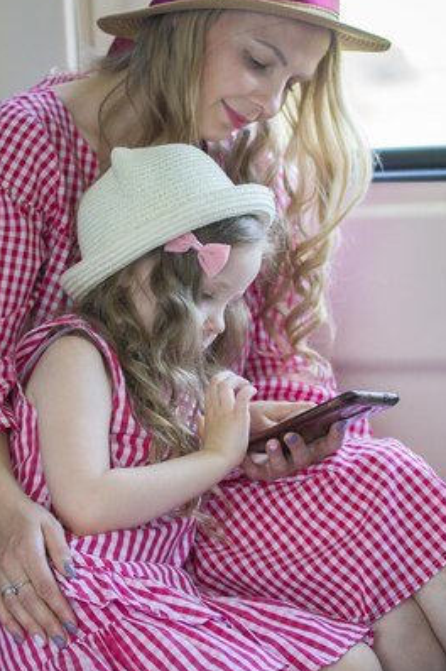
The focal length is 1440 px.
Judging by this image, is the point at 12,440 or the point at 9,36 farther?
the point at 9,36

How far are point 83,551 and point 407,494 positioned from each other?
1.45ft

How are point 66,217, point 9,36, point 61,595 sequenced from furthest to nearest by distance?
point 9,36 → point 66,217 → point 61,595

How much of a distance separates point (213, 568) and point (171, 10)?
745 mm

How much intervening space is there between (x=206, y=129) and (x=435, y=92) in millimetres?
610

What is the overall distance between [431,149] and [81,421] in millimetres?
951

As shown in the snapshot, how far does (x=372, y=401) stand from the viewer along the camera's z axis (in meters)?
1.73

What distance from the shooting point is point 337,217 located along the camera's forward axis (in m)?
2.09

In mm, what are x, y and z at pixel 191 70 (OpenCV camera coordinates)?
(-41, -352, 1904)

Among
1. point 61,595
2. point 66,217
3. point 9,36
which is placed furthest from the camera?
point 9,36

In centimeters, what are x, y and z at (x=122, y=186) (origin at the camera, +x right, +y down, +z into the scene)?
(-12, -18, 175)

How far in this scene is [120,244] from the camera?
171 cm

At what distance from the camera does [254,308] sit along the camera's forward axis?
2.13 metres

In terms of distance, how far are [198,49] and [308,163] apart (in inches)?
11.8

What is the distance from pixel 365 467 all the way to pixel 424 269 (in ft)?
1.67

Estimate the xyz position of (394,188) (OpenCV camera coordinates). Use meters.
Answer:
(0.28, -0.24, 2.31)

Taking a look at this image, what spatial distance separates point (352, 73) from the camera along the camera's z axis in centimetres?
244

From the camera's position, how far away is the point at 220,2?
1.87 metres

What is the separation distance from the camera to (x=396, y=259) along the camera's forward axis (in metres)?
2.30

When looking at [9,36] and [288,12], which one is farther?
[9,36]

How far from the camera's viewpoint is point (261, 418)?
1968 mm

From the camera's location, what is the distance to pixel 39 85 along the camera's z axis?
2.05 m
